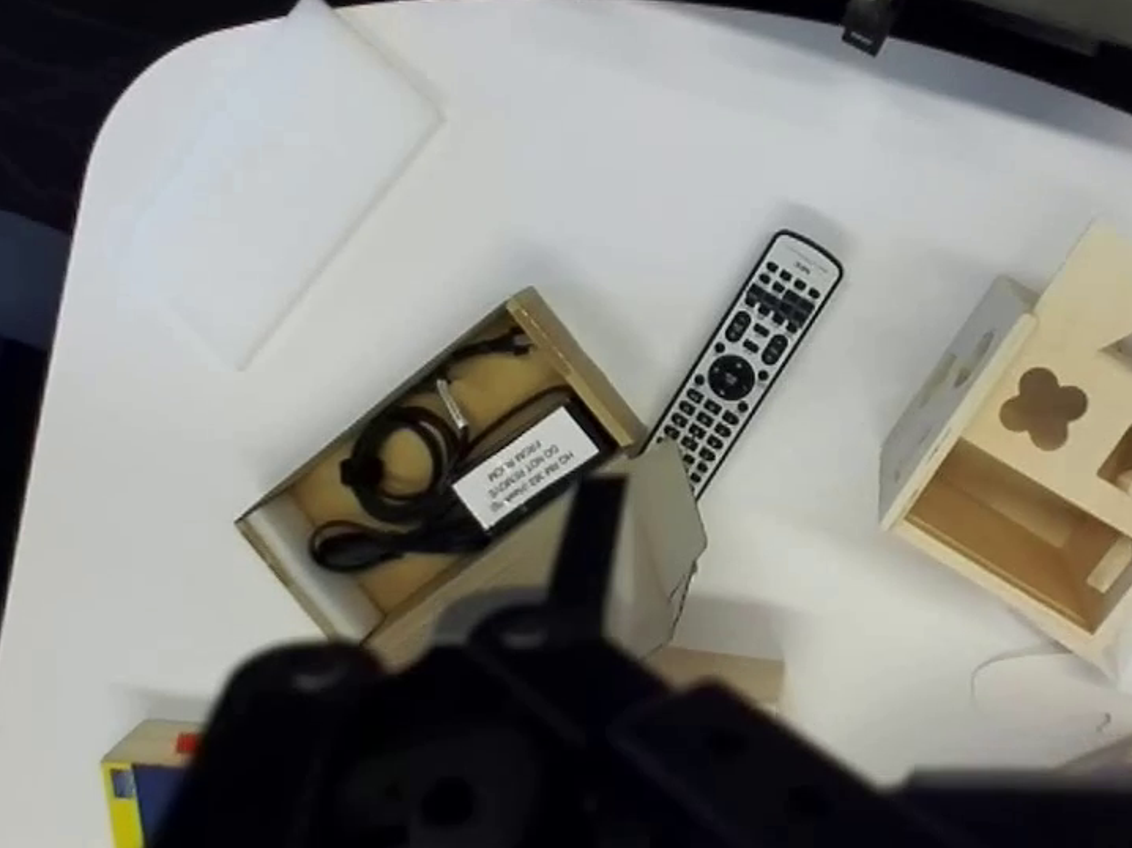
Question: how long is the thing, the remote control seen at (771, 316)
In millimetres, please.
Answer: 162

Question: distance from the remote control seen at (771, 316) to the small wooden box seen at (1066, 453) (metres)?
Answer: 0.204

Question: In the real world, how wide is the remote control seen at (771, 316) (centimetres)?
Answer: 5.0

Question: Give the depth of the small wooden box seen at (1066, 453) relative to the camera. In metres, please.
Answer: 0.621

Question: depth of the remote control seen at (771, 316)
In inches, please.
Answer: 28.7

